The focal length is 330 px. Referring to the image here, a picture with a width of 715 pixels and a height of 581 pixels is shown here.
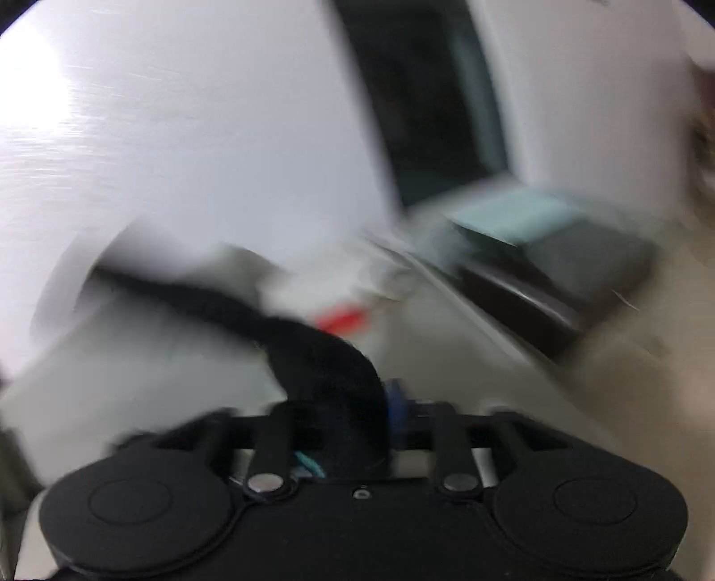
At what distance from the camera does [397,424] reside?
0.095 metres

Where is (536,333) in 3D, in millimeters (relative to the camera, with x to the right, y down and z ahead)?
(261, 33, 466)

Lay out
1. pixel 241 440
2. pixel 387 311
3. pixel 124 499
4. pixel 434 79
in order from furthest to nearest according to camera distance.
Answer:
pixel 434 79 > pixel 387 311 > pixel 241 440 > pixel 124 499

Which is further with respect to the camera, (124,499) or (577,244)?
(577,244)

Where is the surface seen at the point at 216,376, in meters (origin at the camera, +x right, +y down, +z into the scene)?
(-0.261, 0.114, 0.537)

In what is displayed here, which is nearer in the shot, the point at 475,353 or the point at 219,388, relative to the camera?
the point at 475,353

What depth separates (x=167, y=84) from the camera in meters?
0.440

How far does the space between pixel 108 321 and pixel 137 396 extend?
15.1cm

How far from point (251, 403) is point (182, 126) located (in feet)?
1.722

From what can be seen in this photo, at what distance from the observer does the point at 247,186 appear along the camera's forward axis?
23.06 inches

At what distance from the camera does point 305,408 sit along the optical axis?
0.099 metres

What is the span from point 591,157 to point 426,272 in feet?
3.024

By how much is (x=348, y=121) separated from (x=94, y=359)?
690 mm

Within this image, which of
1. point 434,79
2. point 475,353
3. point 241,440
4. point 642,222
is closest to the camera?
point 241,440

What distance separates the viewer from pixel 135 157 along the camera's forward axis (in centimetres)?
47.9

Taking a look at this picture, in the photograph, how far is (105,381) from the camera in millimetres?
491

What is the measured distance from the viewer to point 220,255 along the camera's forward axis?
0.540m

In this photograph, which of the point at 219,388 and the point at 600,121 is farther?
the point at 600,121

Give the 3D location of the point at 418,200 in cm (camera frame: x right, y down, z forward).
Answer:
(13.7, -28.8, 82.5)

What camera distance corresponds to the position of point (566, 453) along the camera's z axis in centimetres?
6.1

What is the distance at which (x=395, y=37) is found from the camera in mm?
640

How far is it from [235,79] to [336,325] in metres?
0.505

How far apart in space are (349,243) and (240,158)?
0.299 m
